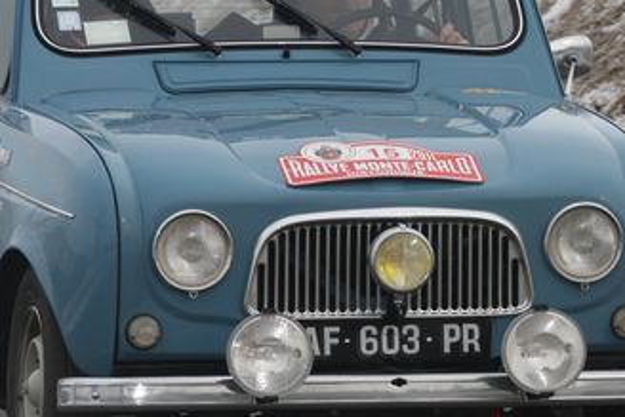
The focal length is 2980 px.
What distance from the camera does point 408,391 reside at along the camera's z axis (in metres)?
7.65

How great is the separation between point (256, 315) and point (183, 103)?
116 cm

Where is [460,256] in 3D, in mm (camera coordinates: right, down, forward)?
(386, 125, 7777)

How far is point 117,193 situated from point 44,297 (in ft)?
1.37

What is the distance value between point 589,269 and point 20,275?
1.63 meters

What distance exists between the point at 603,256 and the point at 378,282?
0.63 m

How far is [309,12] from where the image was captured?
9237 millimetres

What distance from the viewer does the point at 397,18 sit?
9.34 metres

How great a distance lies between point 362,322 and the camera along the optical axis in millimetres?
7748

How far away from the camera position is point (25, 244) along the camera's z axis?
8067 millimetres

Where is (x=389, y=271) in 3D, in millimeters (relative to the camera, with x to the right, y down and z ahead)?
(200, 163, 7704)

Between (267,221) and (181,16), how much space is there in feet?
5.35

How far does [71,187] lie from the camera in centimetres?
783

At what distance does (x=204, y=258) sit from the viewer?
303 inches

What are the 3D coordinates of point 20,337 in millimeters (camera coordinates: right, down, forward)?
(-803, 356, 8212)

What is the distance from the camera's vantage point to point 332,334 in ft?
25.4

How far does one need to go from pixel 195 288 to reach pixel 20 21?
1.69 meters

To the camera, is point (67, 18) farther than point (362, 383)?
Yes

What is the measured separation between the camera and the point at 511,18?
945 cm
